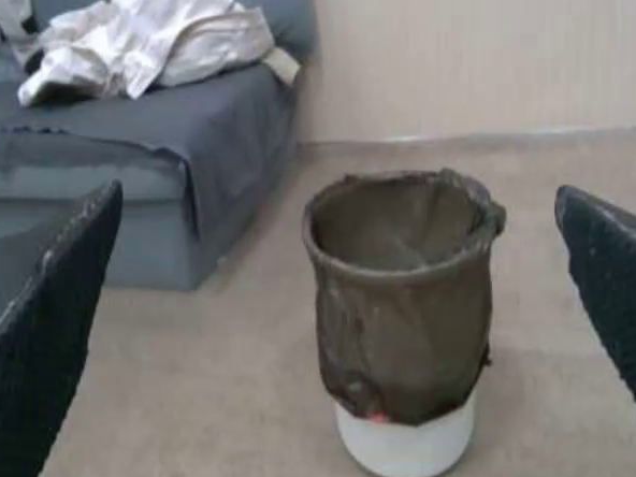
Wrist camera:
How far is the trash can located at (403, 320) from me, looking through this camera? 60.4cm
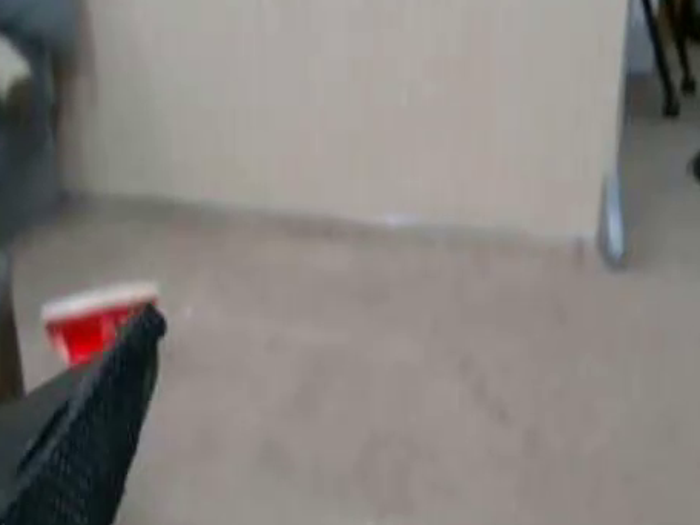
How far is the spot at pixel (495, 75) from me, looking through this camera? 149.1cm
